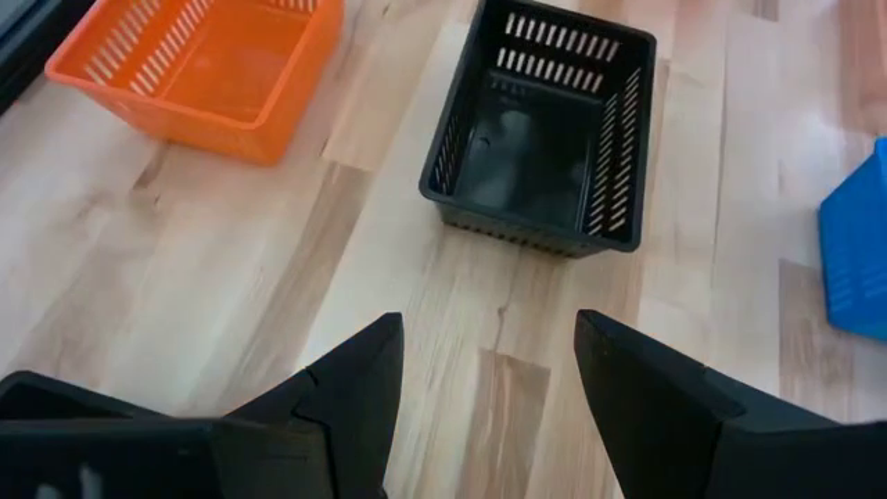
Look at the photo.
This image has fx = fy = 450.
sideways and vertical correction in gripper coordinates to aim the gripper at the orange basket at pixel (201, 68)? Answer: Move the gripper 17.3 centimetres to the left and 7.0 centimetres up.
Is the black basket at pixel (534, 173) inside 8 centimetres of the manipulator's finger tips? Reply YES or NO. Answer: NO
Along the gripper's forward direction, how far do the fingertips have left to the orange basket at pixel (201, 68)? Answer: Approximately 22.0 centimetres.
